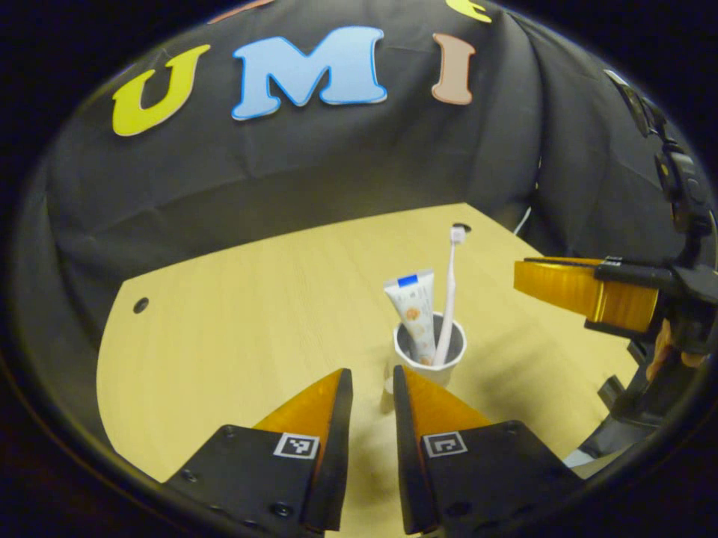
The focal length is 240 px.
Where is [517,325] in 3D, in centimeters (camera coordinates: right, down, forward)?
(26.9, 10.9, 33.4)

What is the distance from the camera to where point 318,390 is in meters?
0.111

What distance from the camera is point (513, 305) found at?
371mm

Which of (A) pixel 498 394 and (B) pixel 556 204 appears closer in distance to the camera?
(A) pixel 498 394

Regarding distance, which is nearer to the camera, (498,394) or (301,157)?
(498,394)

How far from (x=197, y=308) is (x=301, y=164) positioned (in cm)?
42.6

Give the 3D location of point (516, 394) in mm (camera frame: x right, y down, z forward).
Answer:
(217, 199, 235)

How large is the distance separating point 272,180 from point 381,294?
386mm

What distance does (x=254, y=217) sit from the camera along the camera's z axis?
1.795 ft

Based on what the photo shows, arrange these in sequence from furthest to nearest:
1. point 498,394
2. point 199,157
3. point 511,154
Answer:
point 511,154 > point 199,157 > point 498,394

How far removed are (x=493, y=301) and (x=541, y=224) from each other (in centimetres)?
49.2

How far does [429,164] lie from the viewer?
1.820 feet

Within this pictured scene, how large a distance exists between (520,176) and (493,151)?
182 millimetres

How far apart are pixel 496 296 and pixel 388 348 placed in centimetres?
23.9

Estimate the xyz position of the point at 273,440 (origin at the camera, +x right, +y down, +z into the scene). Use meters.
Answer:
(-0.032, 0.070, 0.061)

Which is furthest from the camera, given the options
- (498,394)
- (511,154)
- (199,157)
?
(511,154)

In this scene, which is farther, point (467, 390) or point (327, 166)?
point (327, 166)

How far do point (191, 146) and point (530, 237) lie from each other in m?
1.055

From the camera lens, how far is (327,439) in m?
0.068

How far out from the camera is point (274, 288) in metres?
0.448

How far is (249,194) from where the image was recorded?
507 millimetres

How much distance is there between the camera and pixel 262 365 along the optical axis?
0.999ft

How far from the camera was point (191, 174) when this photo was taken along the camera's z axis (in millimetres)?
421
